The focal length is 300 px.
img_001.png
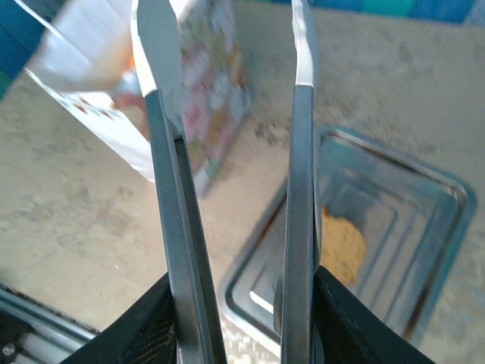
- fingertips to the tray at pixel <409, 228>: 0.419 meters
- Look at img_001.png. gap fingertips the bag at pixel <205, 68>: 0.303 meters
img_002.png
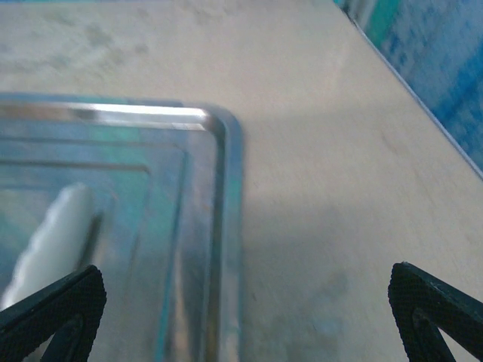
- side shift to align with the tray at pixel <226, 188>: left 0.014 meters
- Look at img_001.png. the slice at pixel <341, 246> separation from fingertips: 0.353 meters
